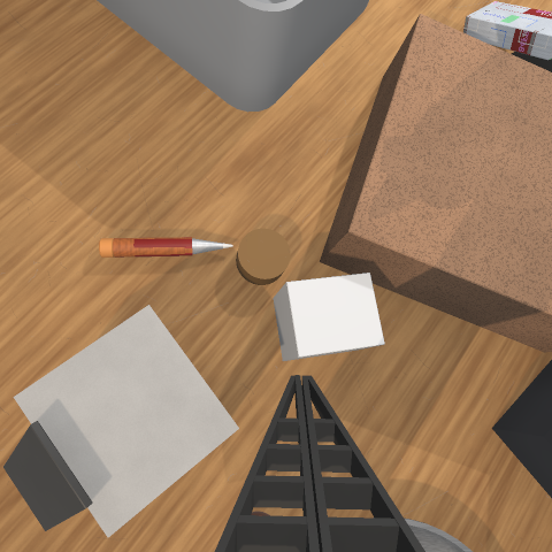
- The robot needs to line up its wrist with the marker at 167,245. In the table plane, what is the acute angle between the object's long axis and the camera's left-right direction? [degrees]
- ~4°
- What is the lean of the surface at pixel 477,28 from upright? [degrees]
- ~0°
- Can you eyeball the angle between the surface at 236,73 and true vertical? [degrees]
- ~0°
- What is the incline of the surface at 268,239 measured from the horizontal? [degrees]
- ~0°
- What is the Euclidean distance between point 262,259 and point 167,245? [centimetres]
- ~7.6cm
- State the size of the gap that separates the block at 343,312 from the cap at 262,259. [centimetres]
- ~1.2cm
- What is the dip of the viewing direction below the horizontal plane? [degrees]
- ~73°
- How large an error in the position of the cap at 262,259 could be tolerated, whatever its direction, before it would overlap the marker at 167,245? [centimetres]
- ~0.5cm
